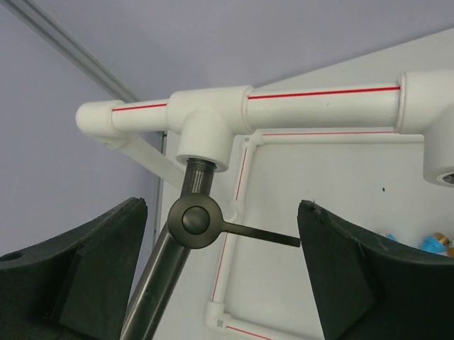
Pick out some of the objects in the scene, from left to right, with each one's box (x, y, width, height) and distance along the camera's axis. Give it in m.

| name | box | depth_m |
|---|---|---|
| white pipe frame | [76, 71, 378, 269] | 0.136 |
| dark metal pipe | [121, 159, 95, 181] | 0.177 |
| black round valve handle | [167, 193, 134, 56] | 0.171 |
| blue plastic object | [420, 236, 25, 18] | 0.411 |

